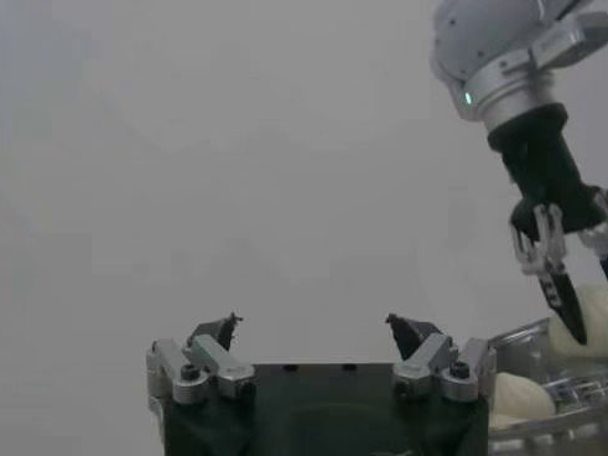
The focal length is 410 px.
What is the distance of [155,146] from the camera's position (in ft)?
2.37

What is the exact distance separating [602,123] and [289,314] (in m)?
0.83

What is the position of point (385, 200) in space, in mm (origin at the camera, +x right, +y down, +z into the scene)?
(153, -52, 772)

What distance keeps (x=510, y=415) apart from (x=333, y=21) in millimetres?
731

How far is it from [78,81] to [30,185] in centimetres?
20.4

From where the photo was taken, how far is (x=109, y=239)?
2.264ft

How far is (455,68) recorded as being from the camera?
371mm

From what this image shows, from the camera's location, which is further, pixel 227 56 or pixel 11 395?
pixel 227 56

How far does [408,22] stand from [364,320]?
599mm

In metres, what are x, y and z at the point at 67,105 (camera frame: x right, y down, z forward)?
(-0.422, -0.217, 0.709)

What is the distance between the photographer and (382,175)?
30.63 inches

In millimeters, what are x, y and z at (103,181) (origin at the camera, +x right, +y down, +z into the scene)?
(-352, -81, 701)

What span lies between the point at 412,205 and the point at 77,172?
2.003 feet

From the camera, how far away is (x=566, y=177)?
33.2cm

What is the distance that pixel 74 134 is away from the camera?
2.312 ft

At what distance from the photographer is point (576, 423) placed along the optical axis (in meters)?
0.27

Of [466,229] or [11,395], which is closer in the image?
[11,395]

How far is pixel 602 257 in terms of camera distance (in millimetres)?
345

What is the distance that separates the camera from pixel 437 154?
31.72 inches

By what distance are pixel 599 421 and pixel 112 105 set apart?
2.571 ft
